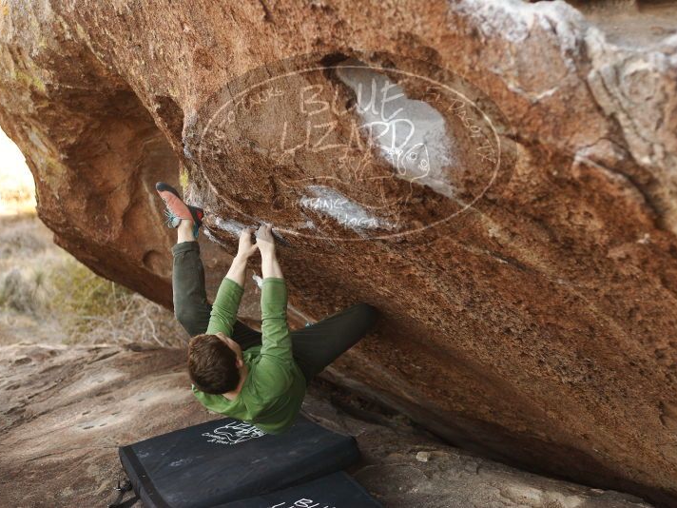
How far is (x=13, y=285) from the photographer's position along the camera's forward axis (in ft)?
26.1

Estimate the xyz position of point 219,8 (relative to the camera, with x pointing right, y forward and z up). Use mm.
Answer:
(-352, 2205, 725)

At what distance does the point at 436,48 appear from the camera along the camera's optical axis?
1.76m

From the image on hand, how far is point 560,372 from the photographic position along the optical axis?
2793 mm

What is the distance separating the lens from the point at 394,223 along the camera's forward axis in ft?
7.78

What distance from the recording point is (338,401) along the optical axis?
4.69m

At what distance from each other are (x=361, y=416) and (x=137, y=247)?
5.59 feet

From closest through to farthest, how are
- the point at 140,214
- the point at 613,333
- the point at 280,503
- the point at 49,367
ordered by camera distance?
the point at 613,333, the point at 280,503, the point at 140,214, the point at 49,367

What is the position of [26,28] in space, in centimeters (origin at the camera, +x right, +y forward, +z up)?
(-142, 341, 103)

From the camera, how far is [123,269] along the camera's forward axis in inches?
196

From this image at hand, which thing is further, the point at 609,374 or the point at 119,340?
the point at 119,340

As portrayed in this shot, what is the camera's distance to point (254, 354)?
3094 millimetres

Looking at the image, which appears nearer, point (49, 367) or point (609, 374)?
point (609, 374)

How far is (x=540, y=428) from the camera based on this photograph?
142 inches

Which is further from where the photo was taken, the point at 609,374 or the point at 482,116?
the point at 609,374

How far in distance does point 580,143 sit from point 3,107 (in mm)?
3409

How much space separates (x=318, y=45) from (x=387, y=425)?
9.24ft

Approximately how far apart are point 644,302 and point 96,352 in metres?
4.45

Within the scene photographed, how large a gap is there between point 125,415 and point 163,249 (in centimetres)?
100

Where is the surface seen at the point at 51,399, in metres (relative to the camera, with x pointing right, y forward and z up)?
(-1.85, 4.85, -0.94)

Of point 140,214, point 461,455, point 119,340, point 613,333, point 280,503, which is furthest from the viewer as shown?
point 119,340

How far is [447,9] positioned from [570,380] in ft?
5.40

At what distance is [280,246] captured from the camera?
2.97m
